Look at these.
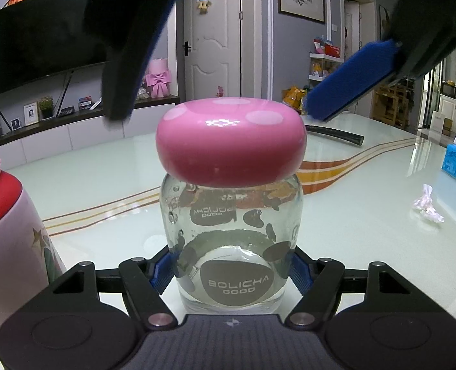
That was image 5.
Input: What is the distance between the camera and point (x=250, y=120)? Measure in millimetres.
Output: 77
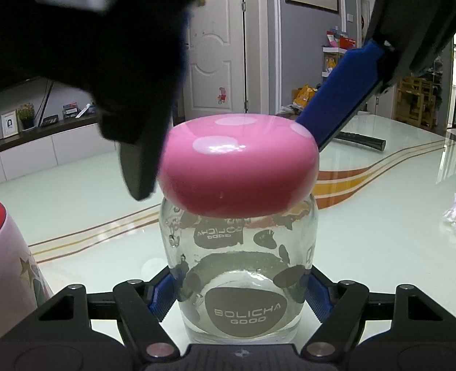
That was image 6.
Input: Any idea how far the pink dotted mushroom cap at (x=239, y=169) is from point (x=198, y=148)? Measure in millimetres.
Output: 14
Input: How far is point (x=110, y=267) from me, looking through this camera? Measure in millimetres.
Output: 234
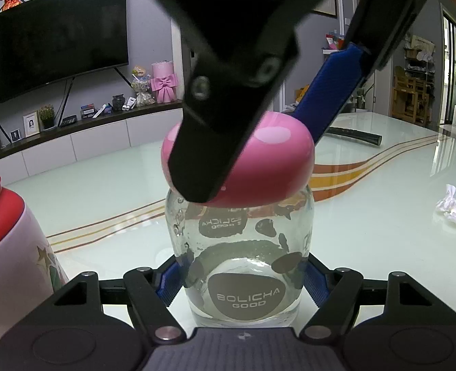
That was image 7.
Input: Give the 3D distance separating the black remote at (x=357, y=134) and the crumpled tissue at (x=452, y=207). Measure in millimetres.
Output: 305
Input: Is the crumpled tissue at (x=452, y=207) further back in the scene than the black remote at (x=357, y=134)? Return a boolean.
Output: false
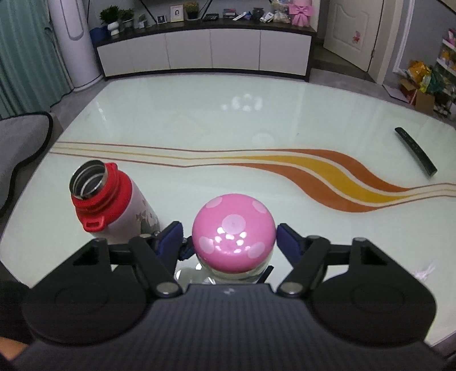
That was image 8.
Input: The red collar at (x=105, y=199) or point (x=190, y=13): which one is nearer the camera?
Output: red collar at (x=105, y=199)
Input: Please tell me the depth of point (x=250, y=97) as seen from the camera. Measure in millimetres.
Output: 501
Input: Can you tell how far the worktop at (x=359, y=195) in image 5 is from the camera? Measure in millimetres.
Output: 296
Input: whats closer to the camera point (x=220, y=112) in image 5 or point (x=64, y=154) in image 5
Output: point (x=220, y=112) in image 5
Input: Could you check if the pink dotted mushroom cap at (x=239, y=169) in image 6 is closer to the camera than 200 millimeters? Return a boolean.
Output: true
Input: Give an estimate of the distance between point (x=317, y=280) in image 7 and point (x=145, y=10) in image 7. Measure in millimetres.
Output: 2094
